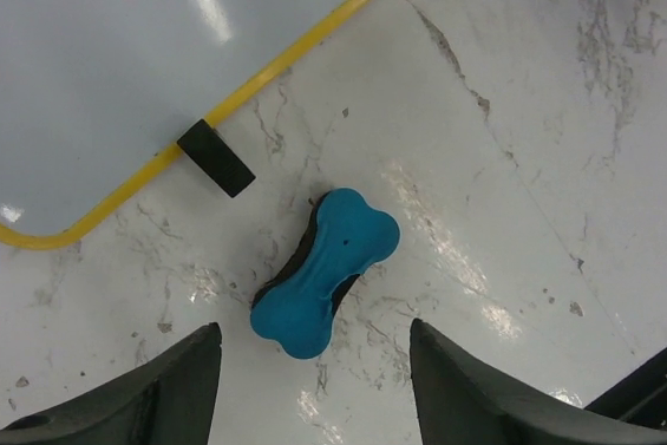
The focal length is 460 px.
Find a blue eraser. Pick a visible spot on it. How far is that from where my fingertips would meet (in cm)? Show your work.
Where the fingertips would meet: at (314, 333), depth: about 14.9 cm
Blue eraser: at (348, 237), depth: about 19.5 cm
Ahead = object depth - fingertip depth = 19.5 - 14.9 = 4.6 cm
Right of the fingertips: about 1.4 cm
Down from the fingertips: about -3.4 cm
Total distance = sqrt(ahead^2 + right^2 + down^2) = sqrt(4.6^2 + 1.4^2 + (-3.4)^2) = 5.9 cm
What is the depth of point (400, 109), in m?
0.208
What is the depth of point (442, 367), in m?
0.111
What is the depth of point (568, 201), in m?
0.221
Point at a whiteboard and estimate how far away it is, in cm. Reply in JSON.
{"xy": [41, 85], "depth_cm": 16.1}
